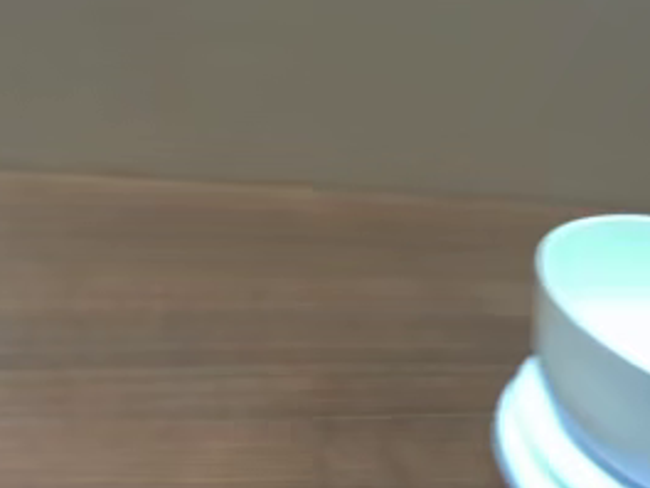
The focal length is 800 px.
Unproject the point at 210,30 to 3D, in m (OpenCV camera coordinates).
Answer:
(-0.083, -0.153, 0.578)

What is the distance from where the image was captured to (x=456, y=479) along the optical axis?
0.365 m

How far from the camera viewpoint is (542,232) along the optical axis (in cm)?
61.7

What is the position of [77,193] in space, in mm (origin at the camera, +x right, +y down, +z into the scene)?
(-177, -36, 570)

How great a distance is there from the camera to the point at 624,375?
29.2 cm

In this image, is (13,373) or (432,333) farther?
(432,333)

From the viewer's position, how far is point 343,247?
1.810 ft

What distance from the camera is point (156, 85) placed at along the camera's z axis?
1.936 ft

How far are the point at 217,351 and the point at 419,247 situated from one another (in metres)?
0.195

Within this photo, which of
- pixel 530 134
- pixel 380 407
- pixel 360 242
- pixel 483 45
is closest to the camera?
pixel 380 407

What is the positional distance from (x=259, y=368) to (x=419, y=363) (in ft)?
0.295

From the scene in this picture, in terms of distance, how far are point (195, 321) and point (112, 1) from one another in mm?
252

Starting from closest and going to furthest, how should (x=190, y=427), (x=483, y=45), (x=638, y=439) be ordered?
(x=638, y=439) → (x=190, y=427) → (x=483, y=45)

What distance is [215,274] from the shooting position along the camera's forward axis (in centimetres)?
49.8

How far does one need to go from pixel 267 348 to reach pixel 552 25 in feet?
1.154

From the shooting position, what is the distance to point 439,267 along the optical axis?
0.544 metres

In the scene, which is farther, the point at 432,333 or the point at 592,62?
the point at 592,62

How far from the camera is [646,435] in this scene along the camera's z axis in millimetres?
294

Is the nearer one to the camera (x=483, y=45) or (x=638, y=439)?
(x=638, y=439)

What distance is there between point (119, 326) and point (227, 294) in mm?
71

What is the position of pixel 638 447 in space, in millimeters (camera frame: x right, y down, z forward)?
(118, 76, 299)

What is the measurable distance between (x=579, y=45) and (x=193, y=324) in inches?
14.97

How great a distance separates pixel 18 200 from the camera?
0.551 metres
